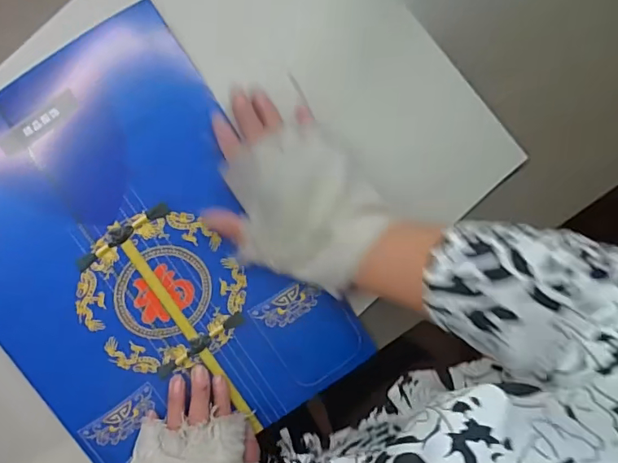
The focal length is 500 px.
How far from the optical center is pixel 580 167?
23.35 inches

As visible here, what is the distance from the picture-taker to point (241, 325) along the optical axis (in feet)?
1.54

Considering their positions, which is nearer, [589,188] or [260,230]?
[260,230]

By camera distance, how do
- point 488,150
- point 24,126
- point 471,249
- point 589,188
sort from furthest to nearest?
1. point 589,188
2. point 488,150
3. point 24,126
4. point 471,249

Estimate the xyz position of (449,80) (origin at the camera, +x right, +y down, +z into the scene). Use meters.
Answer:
(0.131, -0.144, 0.515)

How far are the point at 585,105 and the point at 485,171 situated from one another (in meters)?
0.18

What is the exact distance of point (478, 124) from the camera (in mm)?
517

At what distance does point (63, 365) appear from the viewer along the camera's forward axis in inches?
16.88

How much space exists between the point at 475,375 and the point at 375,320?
99 millimetres

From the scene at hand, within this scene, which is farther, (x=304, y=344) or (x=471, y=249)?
(x=304, y=344)

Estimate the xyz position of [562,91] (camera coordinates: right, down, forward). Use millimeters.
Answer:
(280, -156, 621)

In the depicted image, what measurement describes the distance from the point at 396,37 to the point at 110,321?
0.39m

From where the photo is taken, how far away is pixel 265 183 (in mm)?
429

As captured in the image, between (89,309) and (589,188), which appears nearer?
(89,309)

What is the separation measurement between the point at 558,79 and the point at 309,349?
423 millimetres

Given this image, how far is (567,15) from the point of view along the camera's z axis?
611 mm

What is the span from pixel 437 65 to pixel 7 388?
0.52 meters

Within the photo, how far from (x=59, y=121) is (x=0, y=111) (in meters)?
0.05

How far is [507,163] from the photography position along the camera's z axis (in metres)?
0.53

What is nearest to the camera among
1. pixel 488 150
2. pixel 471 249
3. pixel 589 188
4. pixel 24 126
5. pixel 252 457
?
pixel 471 249

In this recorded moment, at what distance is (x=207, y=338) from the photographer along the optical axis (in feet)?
1.52

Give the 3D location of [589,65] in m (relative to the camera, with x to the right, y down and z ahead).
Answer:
(0.308, -0.184, 0.621)

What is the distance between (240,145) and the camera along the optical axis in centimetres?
44.3
